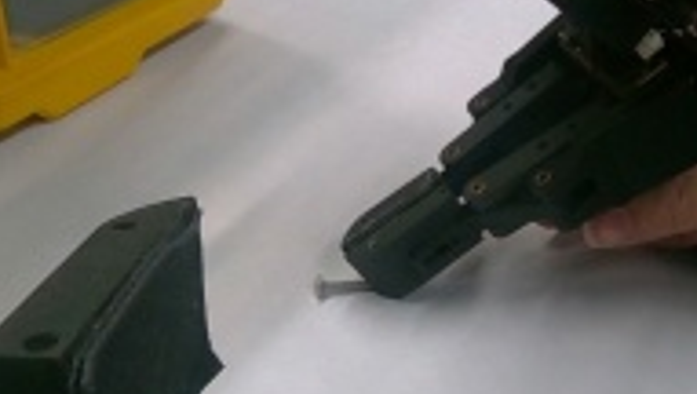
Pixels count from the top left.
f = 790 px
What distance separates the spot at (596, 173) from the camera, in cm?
22.7 centimetres

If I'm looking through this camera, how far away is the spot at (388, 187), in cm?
31.6 centimetres

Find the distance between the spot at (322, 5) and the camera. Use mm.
447 millimetres

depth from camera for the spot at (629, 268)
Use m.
0.288 metres

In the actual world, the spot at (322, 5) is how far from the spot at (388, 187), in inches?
6.6 inches

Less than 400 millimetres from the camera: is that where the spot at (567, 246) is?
yes

